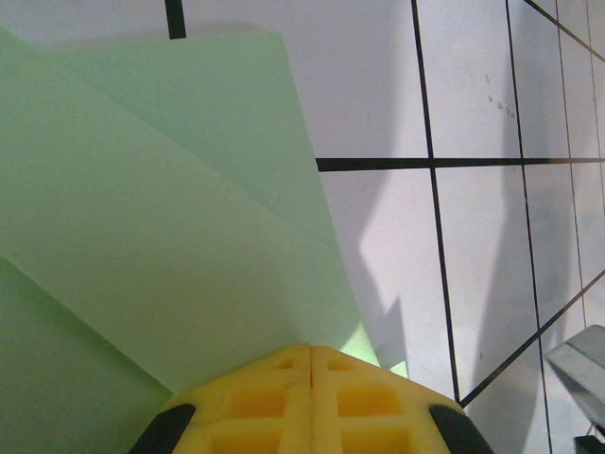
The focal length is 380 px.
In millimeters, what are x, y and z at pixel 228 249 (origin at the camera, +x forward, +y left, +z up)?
(86, 17, -5)

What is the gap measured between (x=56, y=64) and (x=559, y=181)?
11.48 inches

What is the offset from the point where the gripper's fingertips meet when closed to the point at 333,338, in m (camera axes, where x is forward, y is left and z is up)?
(0.013, -0.008, 0.003)

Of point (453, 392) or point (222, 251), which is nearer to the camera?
point (222, 251)

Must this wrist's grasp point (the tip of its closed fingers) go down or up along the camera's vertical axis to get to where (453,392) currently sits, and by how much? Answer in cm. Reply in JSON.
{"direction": "down", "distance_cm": 3.2}

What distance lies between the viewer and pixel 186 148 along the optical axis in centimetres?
8.1

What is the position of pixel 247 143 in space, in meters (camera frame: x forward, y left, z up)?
(0.091, 0.013, 0.021)

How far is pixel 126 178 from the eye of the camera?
2.84 inches

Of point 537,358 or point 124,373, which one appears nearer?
point 124,373

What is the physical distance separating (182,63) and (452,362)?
0.471 ft

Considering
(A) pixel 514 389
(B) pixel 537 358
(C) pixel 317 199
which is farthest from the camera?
(B) pixel 537 358

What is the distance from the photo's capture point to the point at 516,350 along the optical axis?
19.4cm

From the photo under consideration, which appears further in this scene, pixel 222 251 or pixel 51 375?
pixel 222 251

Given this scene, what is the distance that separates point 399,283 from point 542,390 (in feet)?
0.516

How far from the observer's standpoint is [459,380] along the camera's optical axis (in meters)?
0.154

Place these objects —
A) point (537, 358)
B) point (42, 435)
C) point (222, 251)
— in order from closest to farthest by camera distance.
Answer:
point (42, 435) < point (222, 251) < point (537, 358)

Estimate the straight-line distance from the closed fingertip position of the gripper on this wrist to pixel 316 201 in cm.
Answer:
4.4

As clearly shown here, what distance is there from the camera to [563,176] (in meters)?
0.264

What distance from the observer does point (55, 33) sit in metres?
0.066

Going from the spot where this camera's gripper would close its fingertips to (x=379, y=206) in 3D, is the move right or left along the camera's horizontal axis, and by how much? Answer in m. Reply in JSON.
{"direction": "right", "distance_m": 0.025}

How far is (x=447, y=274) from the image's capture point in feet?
0.495

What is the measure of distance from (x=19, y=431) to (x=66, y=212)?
36 mm

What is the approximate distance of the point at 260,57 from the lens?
0.312 feet

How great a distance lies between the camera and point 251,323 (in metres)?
0.089

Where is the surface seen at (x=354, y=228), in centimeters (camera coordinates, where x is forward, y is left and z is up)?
(11.6, -1.7, 0.0)

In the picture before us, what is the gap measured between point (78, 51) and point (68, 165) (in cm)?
2.2
